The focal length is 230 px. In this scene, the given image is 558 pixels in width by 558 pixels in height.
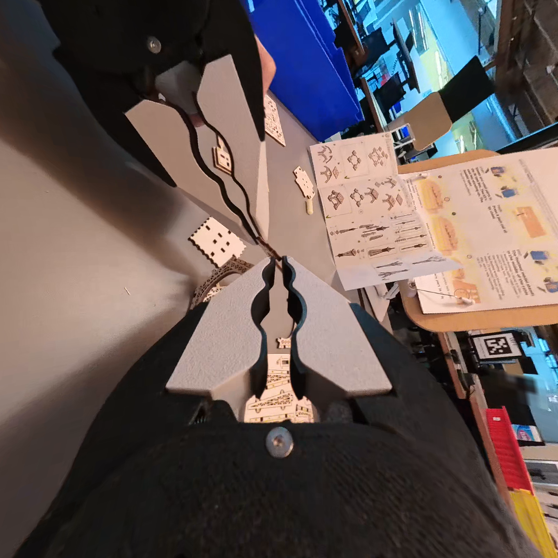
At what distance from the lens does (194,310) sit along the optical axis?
0.090 metres

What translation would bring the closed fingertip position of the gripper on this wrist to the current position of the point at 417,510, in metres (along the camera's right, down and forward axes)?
(0.024, 0.055, -0.112)

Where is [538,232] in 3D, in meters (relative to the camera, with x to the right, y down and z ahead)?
(0.428, -0.076, 0.387)

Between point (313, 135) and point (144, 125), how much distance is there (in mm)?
499

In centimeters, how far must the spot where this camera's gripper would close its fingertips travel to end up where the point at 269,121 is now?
32.2

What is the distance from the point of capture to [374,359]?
0.072 metres

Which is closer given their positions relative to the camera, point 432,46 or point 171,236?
point 171,236

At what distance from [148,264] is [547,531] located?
2.094 meters

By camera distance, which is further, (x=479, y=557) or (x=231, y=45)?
(x=231, y=45)

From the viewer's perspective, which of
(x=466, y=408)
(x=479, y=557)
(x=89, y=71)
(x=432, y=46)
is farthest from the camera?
(x=432, y=46)

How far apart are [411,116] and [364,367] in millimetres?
2279

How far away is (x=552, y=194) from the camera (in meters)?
0.403

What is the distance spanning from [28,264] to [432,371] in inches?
72.00

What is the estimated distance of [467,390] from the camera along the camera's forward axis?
136.8 cm

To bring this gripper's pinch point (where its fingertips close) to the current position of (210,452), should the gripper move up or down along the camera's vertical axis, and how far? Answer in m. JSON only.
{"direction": "down", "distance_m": 0.050}

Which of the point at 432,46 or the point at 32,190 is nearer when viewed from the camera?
the point at 32,190

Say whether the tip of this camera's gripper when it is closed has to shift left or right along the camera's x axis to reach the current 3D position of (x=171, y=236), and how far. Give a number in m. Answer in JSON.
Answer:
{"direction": "left", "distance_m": 0.085}

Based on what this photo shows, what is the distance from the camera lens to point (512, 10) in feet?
13.979

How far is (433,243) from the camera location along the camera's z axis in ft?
1.371

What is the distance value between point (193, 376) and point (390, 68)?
6006 millimetres

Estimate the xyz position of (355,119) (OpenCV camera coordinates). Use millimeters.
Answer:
(162, -337, 493)

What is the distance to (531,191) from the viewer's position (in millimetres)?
411

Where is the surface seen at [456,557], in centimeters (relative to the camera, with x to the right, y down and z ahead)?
(2.8, 4.3, 3.6)

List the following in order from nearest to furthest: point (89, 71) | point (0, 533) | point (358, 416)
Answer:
point (358, 416) < point (0, 533) < point (89, 71)

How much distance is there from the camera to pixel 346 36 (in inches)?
103.64

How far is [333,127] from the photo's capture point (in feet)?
1.683

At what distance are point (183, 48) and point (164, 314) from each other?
0.492 feet
